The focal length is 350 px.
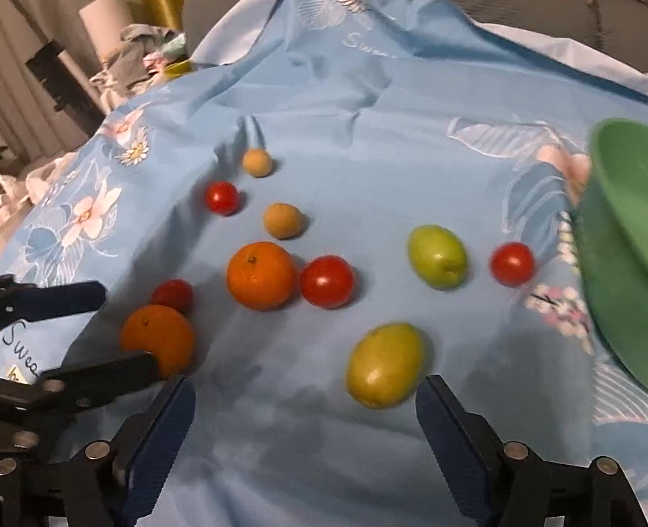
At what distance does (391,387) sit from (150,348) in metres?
0.13

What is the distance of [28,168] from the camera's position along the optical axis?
162.5 cm

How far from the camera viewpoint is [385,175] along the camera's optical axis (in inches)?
11.09

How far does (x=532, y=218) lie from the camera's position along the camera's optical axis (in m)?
0.21

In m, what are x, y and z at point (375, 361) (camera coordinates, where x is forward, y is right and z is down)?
(0.154, 0.024, 0.044)

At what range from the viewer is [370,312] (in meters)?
0.20

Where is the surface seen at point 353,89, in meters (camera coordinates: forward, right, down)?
(0.340, 0.033, -0.184)

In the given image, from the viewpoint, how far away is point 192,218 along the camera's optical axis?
264mm

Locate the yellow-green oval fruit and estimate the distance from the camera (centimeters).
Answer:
(385, 364), 15.2 centimeters

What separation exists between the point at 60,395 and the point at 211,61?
672 mm

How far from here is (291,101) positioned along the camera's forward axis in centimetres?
35.3

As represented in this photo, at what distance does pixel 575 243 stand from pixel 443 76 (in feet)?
1.06

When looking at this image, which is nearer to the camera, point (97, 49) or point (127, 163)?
point (127, 163)

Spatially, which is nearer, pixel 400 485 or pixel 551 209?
pixel 400 485

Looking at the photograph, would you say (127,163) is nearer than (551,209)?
No

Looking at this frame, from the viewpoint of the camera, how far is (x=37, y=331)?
0.23 metres

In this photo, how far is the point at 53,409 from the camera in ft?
0.28

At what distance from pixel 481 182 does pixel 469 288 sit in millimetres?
99

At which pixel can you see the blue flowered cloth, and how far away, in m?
[365,123], 0.296 m
